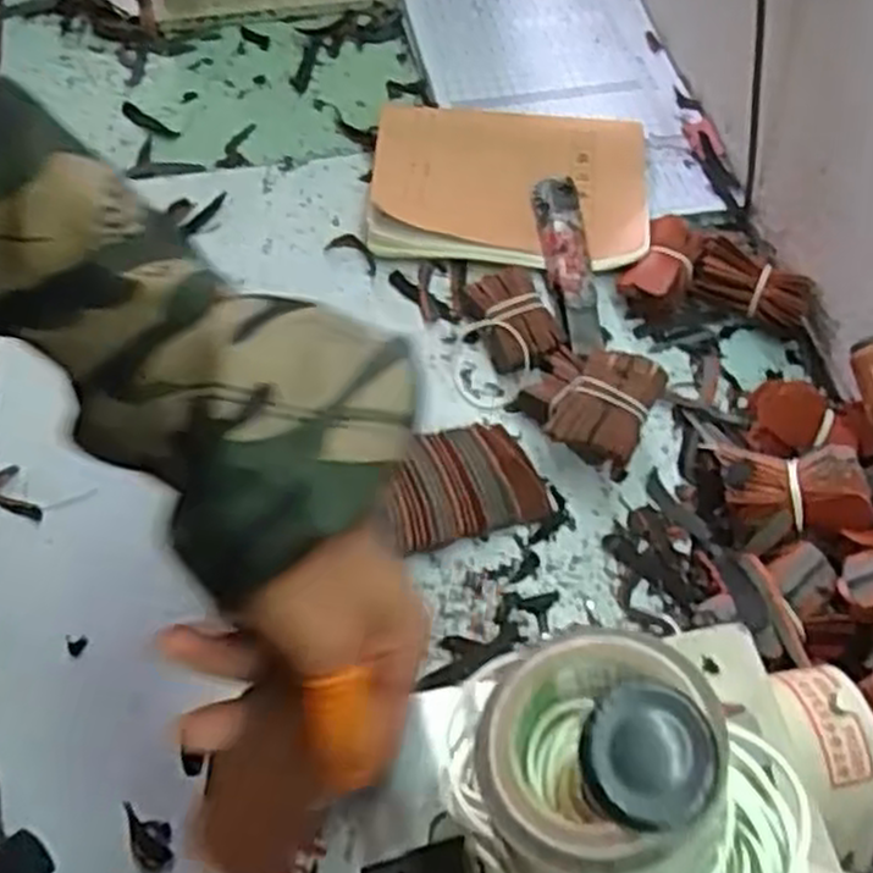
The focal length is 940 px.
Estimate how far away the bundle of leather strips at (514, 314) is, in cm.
63.6
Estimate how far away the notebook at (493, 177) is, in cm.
70.3
